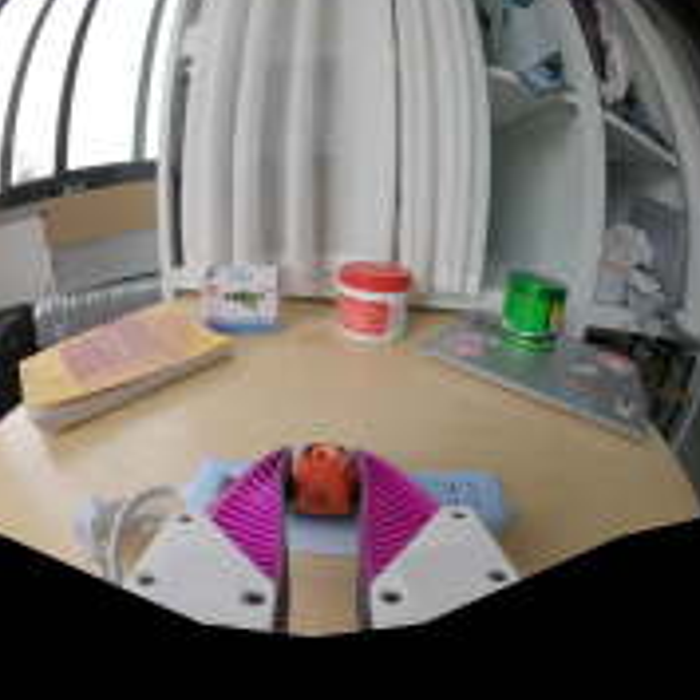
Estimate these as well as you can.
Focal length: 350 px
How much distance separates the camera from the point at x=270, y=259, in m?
0.515 m.
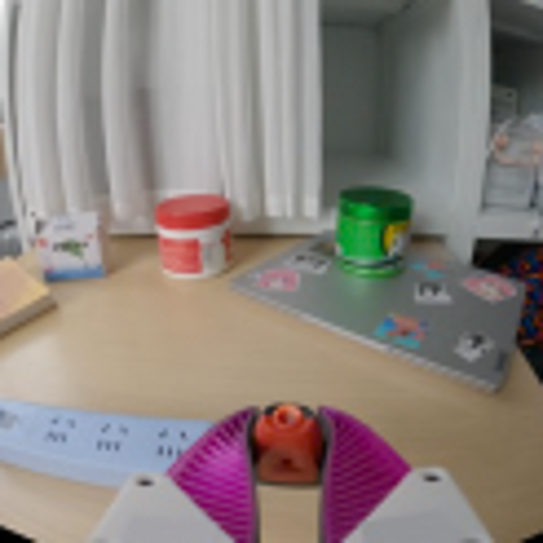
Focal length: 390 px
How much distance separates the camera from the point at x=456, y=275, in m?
0.434 m.
